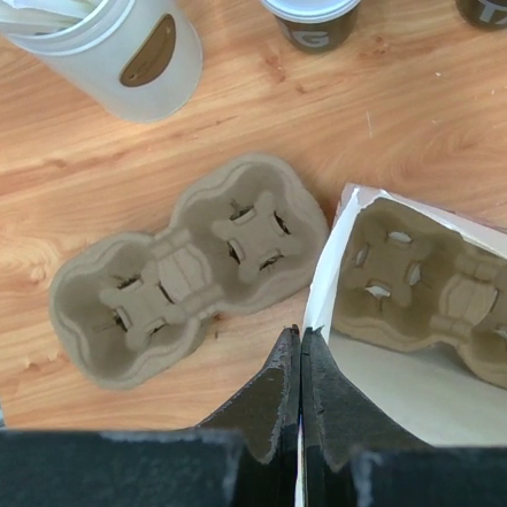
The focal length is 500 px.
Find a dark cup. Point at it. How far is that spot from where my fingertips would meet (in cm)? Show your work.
Where the fingertips would meet: pixel (302, 339), depth ≈ 14.9 cm
Dark cup: pixel (316, 37), depth ≈ 38.0 cm
Forward = object depth − fingertip depth = 38.0 − 14.9 = 23.1 cm
Right of the fingertips ≈ 0.9 cm
Down from the fingertips ≈ -20.4 cm
Straight-line distance = √(forward² + right² + down²) = √(23.1² + 0.9² + (-20.4)²) = 30.8 cm
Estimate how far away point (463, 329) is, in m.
0.366
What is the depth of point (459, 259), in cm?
35.7
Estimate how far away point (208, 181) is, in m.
0.357
